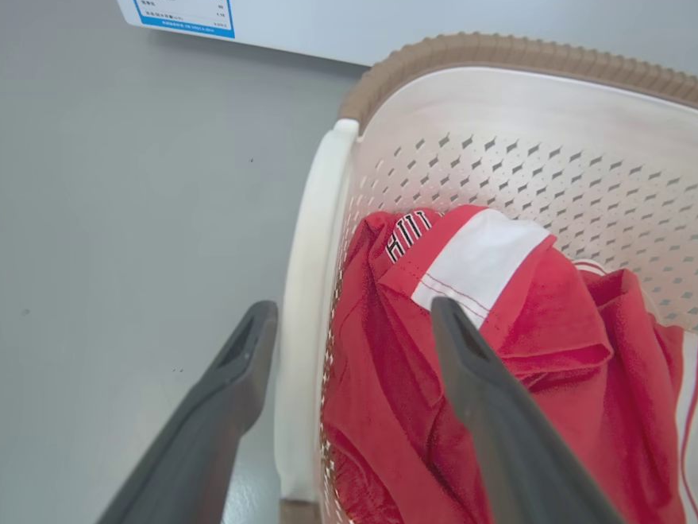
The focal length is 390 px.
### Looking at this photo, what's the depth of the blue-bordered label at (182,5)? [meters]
0.261

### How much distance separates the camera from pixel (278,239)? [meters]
0.285

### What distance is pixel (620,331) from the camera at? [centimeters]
19.7

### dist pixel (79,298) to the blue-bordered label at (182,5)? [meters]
0.211

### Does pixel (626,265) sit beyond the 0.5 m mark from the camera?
No.

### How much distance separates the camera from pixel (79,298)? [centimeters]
26.2

